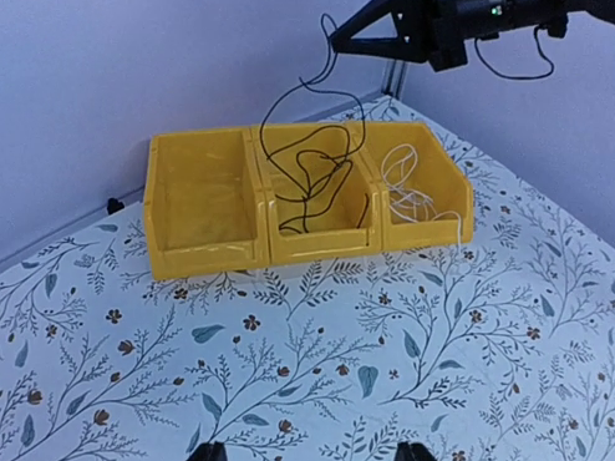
Question: Which one is more in the foreground, the surface at (583, 228) or the surface at (187, 278)? Tell me briefly.
Answer: It's the surface at (187, 278).

Question: Depth reading at the surface at (3, 418)? Tell me briefly.
Answer: About 300 millimetres from the camera.

Question: Which is at less depth: the surface at (32, 49) or the surface at (385, 140)? Tell me briefly.
Answer: The surface at (32, 49) is nearer the lens.

Question: What distance separates the surface at (320, 242) from the camera? Tell me briefly.
Answer: About 437 millimetres.

Question: Would you say the surface at (57, 11) lies more than 200 millimetres from where the camera is? Return a boolean.
Answer: True

Question: Find the distance between the surface at (583, 228) and the surface at (57, 11). Tell me briefly.
Answer: I get 744 millimetres.

Question: what is distance between the surface at (3, 418) and the surface at (32, 49)
Tell me briefly.
Answer: It's about 358 millimetres.

